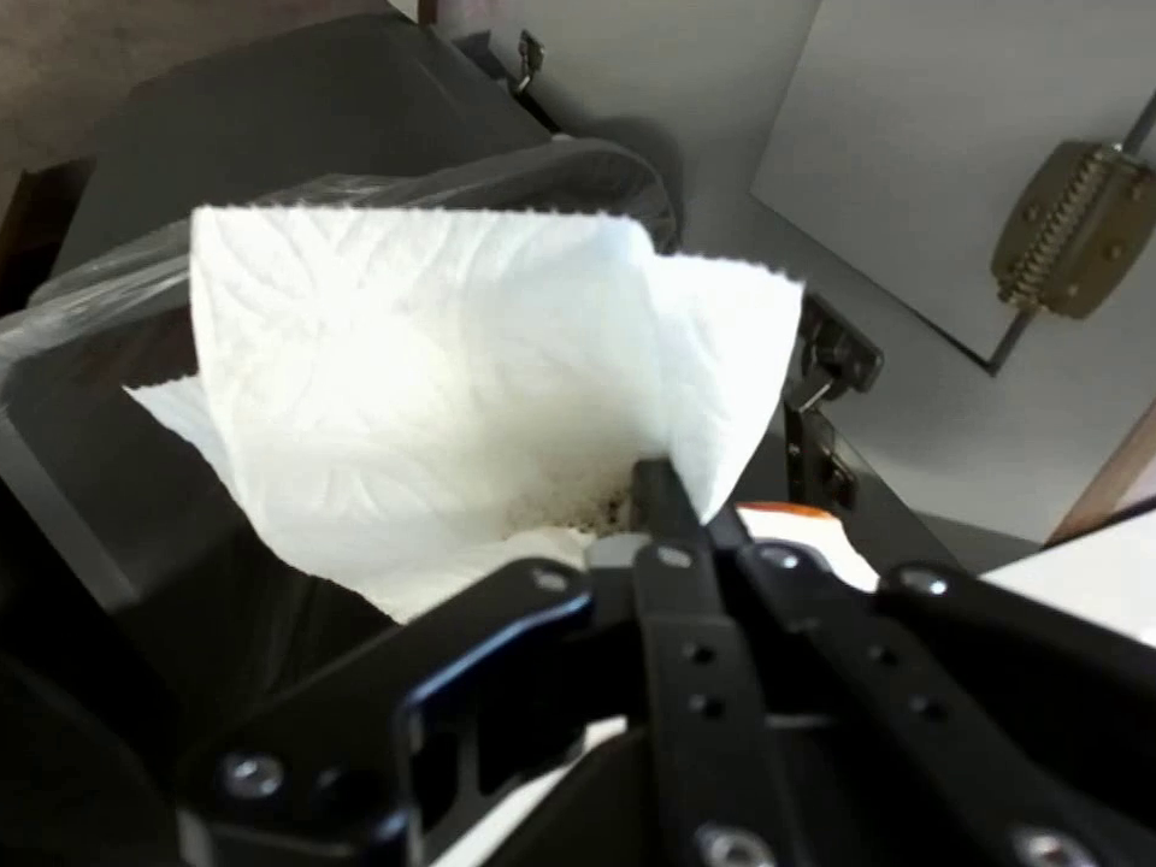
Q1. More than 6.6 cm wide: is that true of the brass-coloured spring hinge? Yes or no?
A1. No.

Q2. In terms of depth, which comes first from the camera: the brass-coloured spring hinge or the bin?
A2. The brass-coloured spring hinge is nearer.

